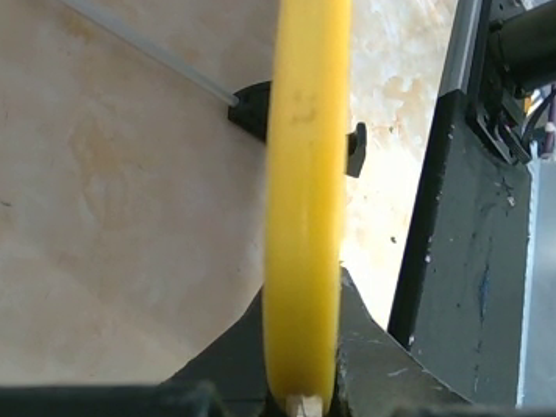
The estimated distance from the surface at column 445, row 16 to the surface at column 503, row 344 is 24.5 cm.
Between the surface at column 0, row 172 and the surface at column 503, row 344, the lens is nearest to the surface at column 0, row 172.
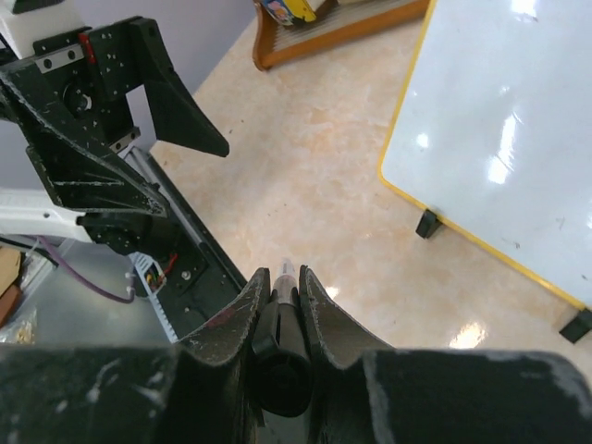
The estimated distance from the surface at column 187, row 266 to the surface at column 45, row 92 is 36.6 cm.
Between the surface at column 296, row 30 and the surface at column 569, row 19, the lens is nearest to the surface at column 569, row 19.
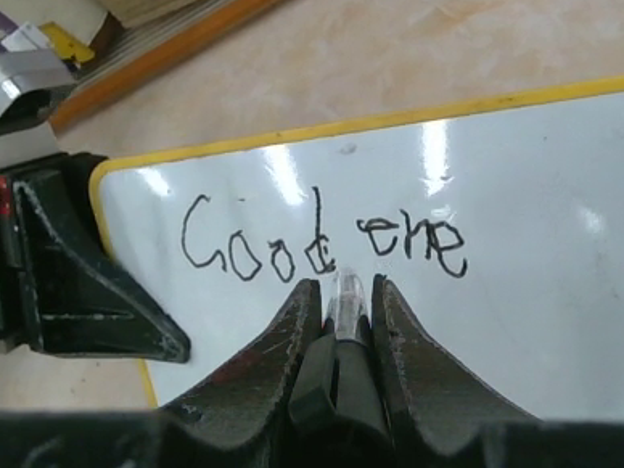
The estimated distance from the surface at column 219, row 206 to the surface at column 205, row 16 is 35.0 cm.
Between the surface at column 327, row 52 and the surface at column 127, row 118, the lens is nearest to the surface at column 327, row 52.
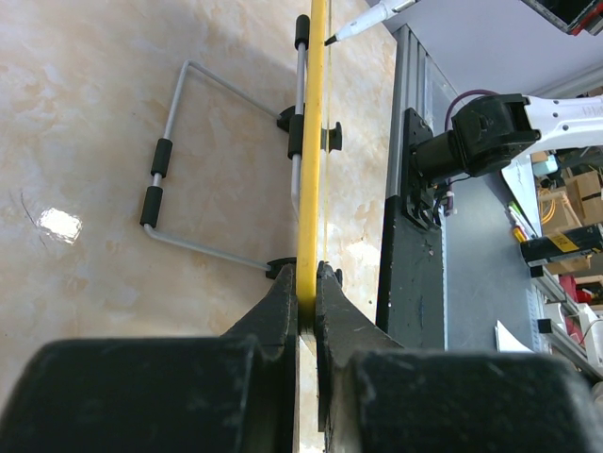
The estimated distance from the surface at column 406, row 143 to the surface at column 267, row 181 is 28.1 cm.
Between the surface at column 553, row 163 and the surface at column 516, row 95, the lens is nearest to the surface at column 516, row 95.
